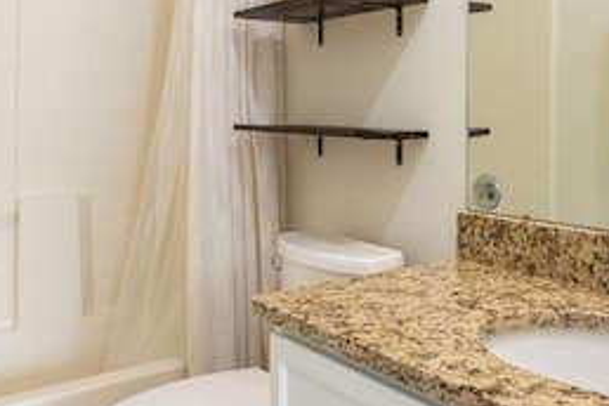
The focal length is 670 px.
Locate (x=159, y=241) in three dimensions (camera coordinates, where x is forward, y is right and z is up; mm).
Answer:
(2159, -441, -106)

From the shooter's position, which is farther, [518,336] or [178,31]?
[178,31]

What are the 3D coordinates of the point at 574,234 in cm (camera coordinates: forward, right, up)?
(124, 51, -6)

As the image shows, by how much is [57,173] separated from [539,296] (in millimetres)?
1885

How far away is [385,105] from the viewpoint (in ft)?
5.61

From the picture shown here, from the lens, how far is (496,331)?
1.07 m

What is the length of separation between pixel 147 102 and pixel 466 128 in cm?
154

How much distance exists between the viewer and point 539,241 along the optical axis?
4.28 ft

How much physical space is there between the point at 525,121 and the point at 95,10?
5.86 ft

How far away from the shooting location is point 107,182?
2616 mm

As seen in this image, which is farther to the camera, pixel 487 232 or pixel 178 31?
pixel 178 31

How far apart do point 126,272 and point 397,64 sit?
3.83 feet

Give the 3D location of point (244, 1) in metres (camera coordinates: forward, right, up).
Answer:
(1.96, -0.18, 0.61)

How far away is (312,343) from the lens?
1.11m

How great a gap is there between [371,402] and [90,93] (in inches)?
76.3

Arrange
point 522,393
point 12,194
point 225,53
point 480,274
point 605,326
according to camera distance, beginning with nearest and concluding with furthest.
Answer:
point 522,393, point 605,326, point 480,274, point 225,53, point 12,194

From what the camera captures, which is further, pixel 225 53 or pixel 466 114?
pixel 225 53

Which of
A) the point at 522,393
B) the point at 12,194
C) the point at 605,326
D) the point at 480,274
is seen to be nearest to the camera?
the point at 522,393

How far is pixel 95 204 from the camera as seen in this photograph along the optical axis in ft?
8.53

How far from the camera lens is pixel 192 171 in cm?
193

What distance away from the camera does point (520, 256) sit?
1.35 meters

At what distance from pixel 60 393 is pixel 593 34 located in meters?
1.71

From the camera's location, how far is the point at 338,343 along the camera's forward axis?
1007 mm
